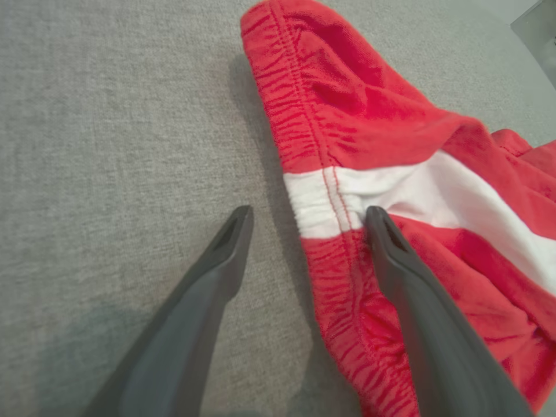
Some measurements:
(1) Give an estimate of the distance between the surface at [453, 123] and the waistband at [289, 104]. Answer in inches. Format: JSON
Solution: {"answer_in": 2.5}
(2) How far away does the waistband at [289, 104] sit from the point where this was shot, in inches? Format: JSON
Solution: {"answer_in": 4.1}
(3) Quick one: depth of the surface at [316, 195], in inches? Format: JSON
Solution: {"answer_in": 3.8}
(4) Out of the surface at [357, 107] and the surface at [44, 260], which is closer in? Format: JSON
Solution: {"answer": "surface at [44, 260]"}
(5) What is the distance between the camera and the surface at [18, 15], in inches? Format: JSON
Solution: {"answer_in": 4.0}
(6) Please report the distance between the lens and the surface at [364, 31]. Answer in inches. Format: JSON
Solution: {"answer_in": 7.2}
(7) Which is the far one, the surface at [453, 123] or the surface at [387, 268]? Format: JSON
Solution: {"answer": "surface at [453, 123]"}
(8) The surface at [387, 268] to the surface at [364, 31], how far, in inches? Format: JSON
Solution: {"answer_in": 6.8}
